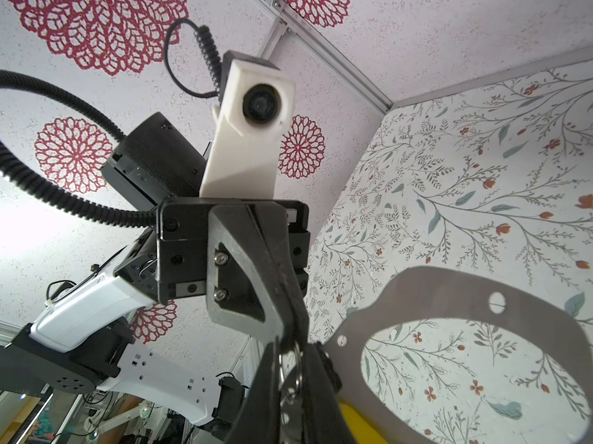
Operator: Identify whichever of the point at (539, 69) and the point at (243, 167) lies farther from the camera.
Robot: the point at (539, 69)
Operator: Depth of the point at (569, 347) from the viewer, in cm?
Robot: The point at (569, 347) sits about 22.9 cm away.
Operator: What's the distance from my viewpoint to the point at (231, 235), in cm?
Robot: About 12.1 cm.
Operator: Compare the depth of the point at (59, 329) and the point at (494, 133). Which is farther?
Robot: That would be the point at (494, 133).
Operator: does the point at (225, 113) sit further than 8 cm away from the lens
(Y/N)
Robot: Y.
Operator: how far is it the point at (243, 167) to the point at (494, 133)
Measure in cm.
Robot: About 42.4 cm, straight-line.
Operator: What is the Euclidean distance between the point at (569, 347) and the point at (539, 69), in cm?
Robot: Close to 37.1 cm.
